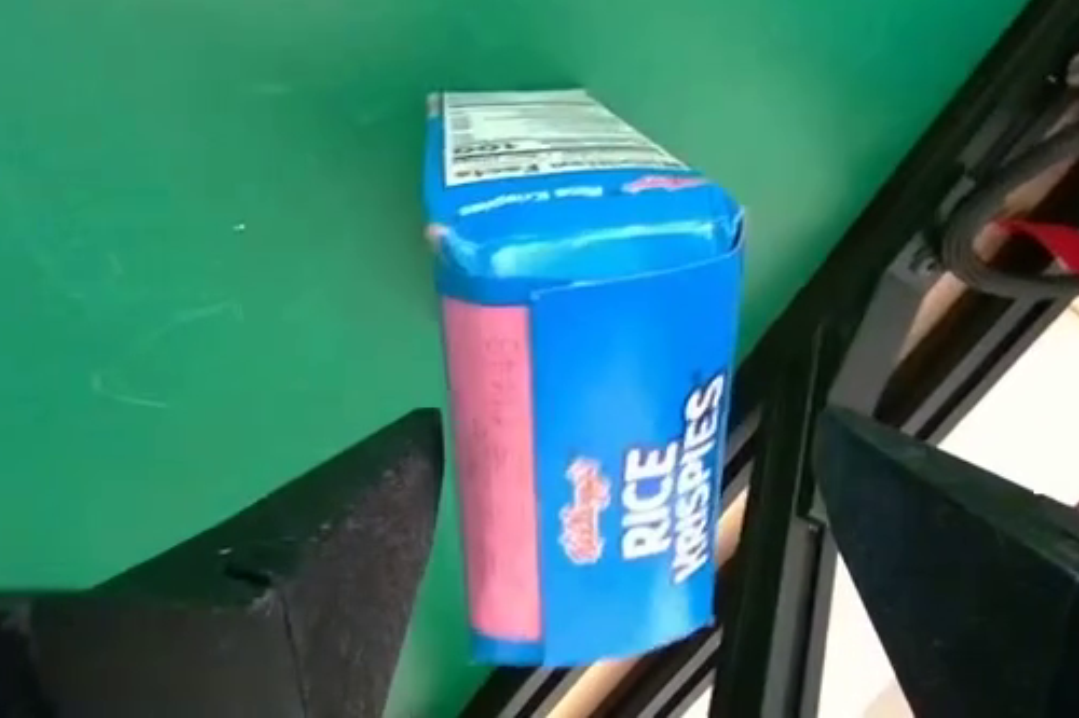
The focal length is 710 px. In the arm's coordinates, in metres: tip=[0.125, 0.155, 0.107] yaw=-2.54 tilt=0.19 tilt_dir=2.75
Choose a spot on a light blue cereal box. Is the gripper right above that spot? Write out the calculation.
Light blue cereal box: at (585, 393)
Spot straight below the gripper: (645, 446)
Error right in the image: about -0.010 m
Error up in the image: about 0.013 m
Image right, in the arm's axes = (cos(yaw), sin(yaw)) = (cos(-2.54), sin(-2.54)) = (-0.824, -0.566)
Image up, in the arm's axes = (-sin(yaw), cos(yaw)) = (0.566, -0.824)
Move = error right * image right + error up * image up = -0.010 * (-0.824, -0.566) + 0.013 * (0.566, -0.824) = (0.016, -0.005) m
Goal = tip + move = (0.125, 0.155) + (0.016, -0.005) = (0.141, 0.150) m
Distance to move = sqrt(0.016^2 + (-0.005)^2) = 0.017 m
Lined up (within 0.02 m)? 0.017 < 0.02, so yes
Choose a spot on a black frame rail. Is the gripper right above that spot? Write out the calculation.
Black frame rail: at (909, 266)
Spot straight below the gripper: (645, 446)
Error right in the image: about 0.103 m
Error up in the image: about -0.020 m (measured in the arm's xy plane; from this camera angle, the point appears above the landing spot)
Image right, in the arm's axes = (cos(yaw), sin(yaw)) = (cos(-2.54), sin(-2.54)) = (-0.824, -0.566)
Image up, in the arm's axes = (-sin(yaw), cos(yaw)) = (0.566, -0.824)
Move = error right * image right + error up * image up = 0.103 * (-0.824, -0.566) + (-0.020) * (0.566, -0.824) = (-0.096, -0.042) m
Goal = tip + move = (0.125, 0.155) + (-0.096, -0.042) = (0.029, 0.113) m
Distance to move = sqrt((-0.096)^2 + (-0.042)^2) = 0.105 m
Lined up (within 0.02 m)? 0.105 >= 0.02, so no
